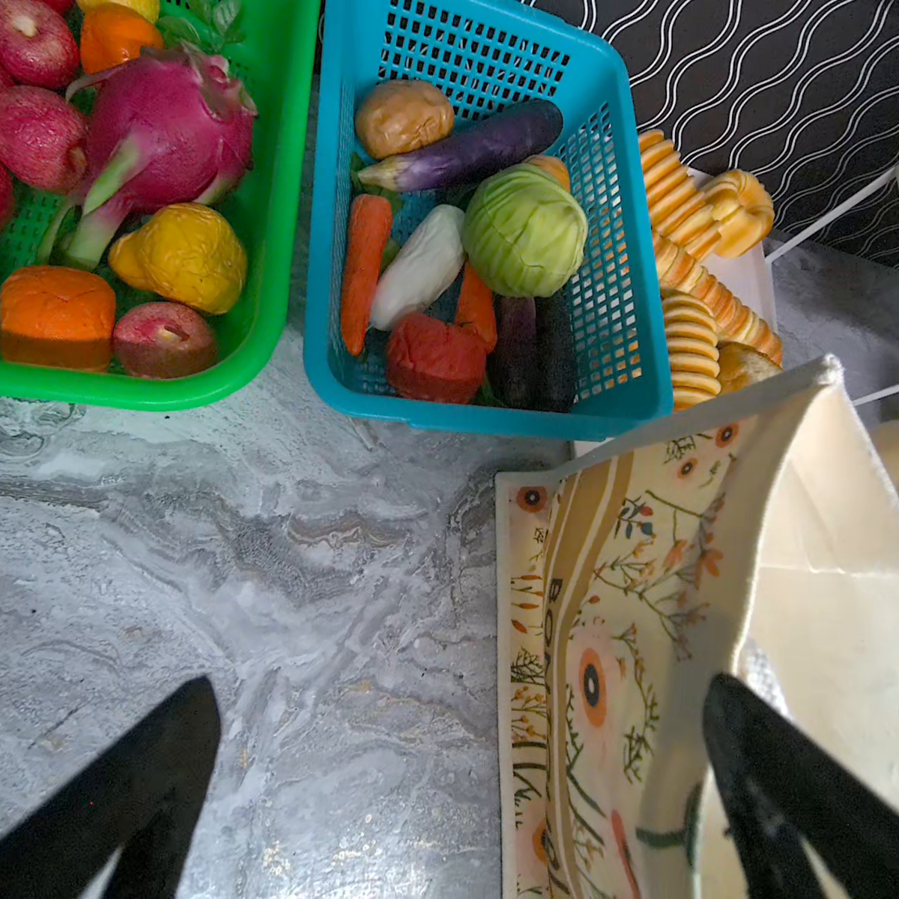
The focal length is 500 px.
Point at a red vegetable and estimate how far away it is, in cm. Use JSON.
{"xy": [434, 353], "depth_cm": 35.5}
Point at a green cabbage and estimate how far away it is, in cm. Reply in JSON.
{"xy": [524, 229], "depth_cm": 36.6}
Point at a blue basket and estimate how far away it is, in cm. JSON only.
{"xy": [494, 51], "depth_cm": 45.2}
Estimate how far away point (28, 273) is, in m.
0.289
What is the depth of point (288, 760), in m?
0.322
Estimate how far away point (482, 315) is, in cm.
41.7
